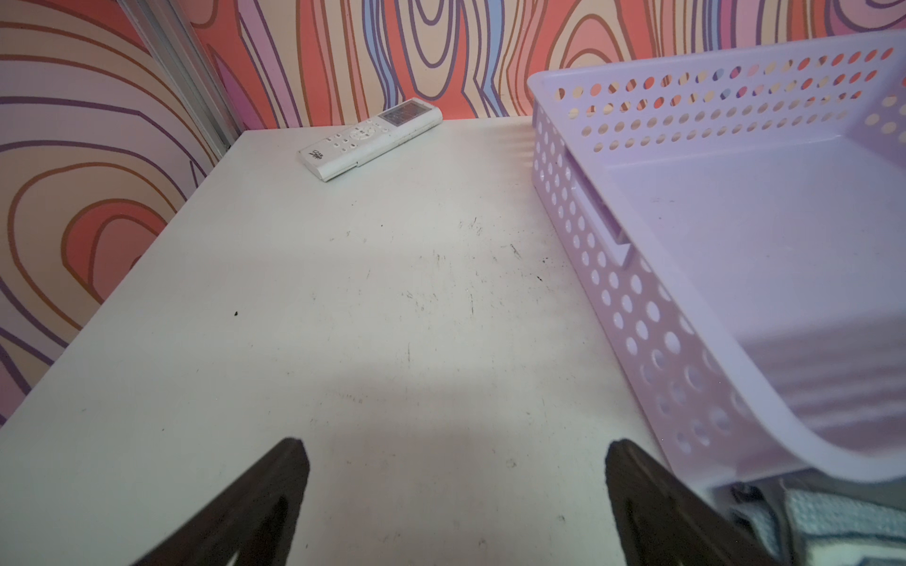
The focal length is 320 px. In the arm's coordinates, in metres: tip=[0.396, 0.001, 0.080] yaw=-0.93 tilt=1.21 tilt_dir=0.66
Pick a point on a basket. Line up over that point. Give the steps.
Basket: pixel (736, 205)
Where the gripper would land: (460, 504)
Offset right in the image ≈ 0.229 m
Offset up in the image ≈ 0.186 m
Image right, in the arm's axes = (cos(yaw), sin(yaw)) = (cos(-0.93), sin(-0.93)) = (0.598, -0.802)
Image up, in the arm's axes = (-sin(yaw), cos(yaw)) = (0.802, 0.598)
Move = offset right × image right + offset up × image up = 0.229 × (0.598, -0.802) + 0.186 × (0.802, 0.598) = (0.286, -0.072) m
Goal = tip + move = (0.396, 0.001) + (0.286, -0.072) = (0.682, -0.071) m
Distance to move = √(0.286² + (-0.072)²) = 0.295 m
Lined up before moving (within 0.02 m)? 0.295 ≥ 0.02, so no
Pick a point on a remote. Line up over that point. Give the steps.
Remote: pixel (370, 137)
Where the gripper would land: (460, 504)
Offset right in the image ≈ -0.088 m
Offset up in the image ≈ 0.302 m
Image right, in the arm's axes = (cos(yaw), sin(yaw)) = (cos(-0.93), sin(-0.93)) = (0.598, -0.802)
Image up, in the arm's axes = (-sin(yaw), cos(yaw)) = (0.802, 0.598)
Move = offset right × image right + offset up × image up = -0.088 × (0.598, -0.802) + 0.302 × (0.802, 0.598) = (0.190, 0.251) m
Goal = tip + move = (0.396, 0.001) + (0.190, 0.251) = (0.586, 0.252) m
Distance to move = √(0.190² + 0.251²) = 0.315 m
Lined up before moving (within 0.02 m)? 0.315 ≥ 0.02, so no
